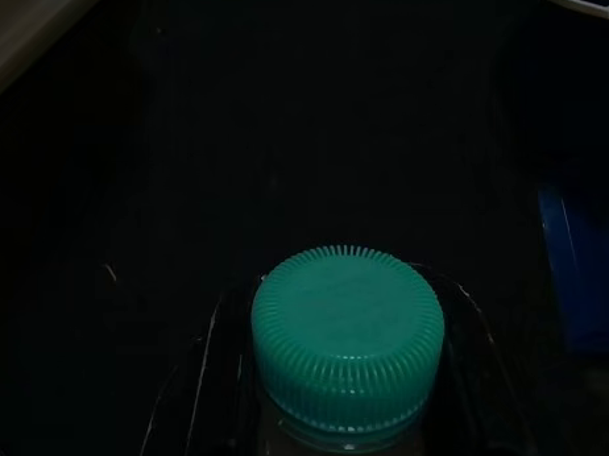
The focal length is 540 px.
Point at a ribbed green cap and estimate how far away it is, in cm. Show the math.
Pixel: (348, 340)
Endpoints: (253, 350), (440, 350)
Span in pixels = 440 - 253 = 187 px
True span ≈ 2.4 cm
Depth = focal length · true span / span in pixels = 540 · 2.4 / 187 = 6.9 cm
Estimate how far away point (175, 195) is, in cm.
69.4
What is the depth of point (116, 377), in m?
0.628
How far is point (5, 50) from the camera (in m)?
0.653
